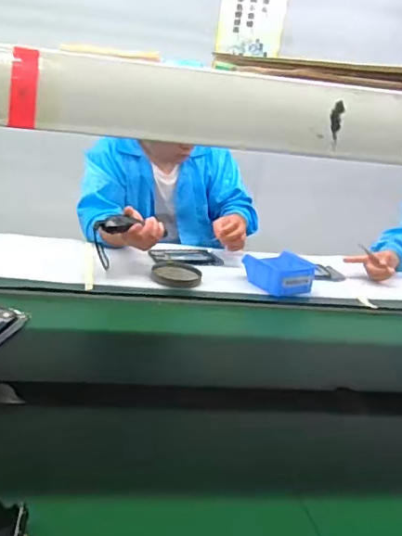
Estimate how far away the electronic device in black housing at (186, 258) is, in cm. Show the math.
Edges: (150, 257), (220, 257)
True size ≈ 17.9 cm
Apparent size = 220 - 150 = 70 px
Focal length ≈ 520 px
Depth = focal length * true size / apparent size = 520 * 17.9 / 70 = 133.0 cm
